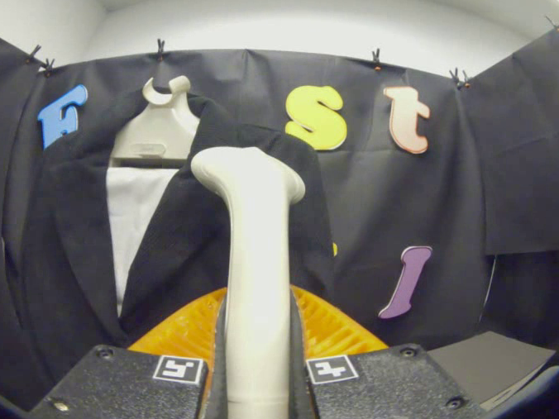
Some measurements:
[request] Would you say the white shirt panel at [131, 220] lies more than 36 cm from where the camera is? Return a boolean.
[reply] False
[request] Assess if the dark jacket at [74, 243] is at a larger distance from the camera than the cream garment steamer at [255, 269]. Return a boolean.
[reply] True
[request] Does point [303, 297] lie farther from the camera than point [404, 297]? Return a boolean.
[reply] False
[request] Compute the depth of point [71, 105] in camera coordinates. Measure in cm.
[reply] 69.1 cm
